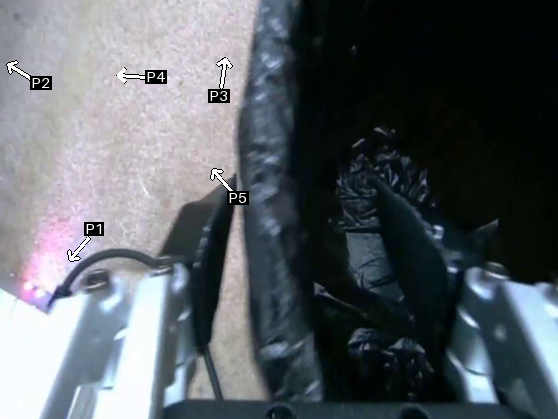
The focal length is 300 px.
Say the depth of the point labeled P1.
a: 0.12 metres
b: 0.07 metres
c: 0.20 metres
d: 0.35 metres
d: 0.35 metres
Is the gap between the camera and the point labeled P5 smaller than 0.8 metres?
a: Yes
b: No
a: Yes
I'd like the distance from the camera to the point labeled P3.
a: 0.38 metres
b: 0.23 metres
a: 0.38 metres
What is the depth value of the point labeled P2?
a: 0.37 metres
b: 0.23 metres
a: 0.37 metres
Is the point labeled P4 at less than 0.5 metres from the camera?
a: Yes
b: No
a: Yes
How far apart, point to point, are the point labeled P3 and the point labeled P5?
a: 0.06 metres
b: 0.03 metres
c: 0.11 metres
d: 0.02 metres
c: 0.11 metres
